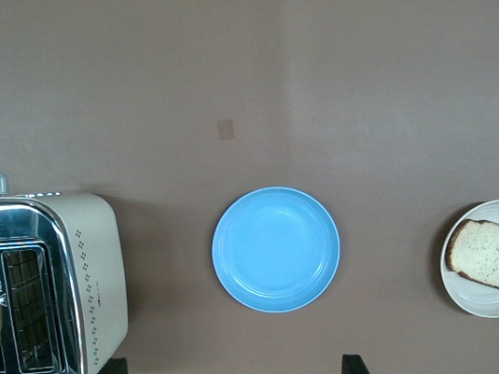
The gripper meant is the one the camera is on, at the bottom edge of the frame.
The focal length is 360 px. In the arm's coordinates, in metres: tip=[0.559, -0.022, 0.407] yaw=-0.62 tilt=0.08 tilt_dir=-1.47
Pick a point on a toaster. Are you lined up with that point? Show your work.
Toaster: at (42, 289)
Going straight down, the gripper lands at: (240, 229)
Error right in the image ≈ -0.219 m
Error up in the image ≈ -0.034 m
Image right, in the arm's axes = (cos(yaw), sin(yaw)) = (cos(-0.62), sin(-0.62)) = (0.814, -0.581)
Image up, in the arm's axes = (-sin(yaw), cos(yaw)) = (0.581, 0.814)
Move = error right · image right + error up · image up = -0.219 · (0.814, -0.581) + (-0.034) · (0.581, 0.814) = (-0.198, 0.100) m
Goal = tip + move = (0.559, -0.022) + (-0.198, 0.100) = (0.361, 0.078) m
Length of the move = √((-0.198)² + 0.100²) = 0.222 m
Lined up (within 0.02 m)? 0.222 ≥ 0.02, so no
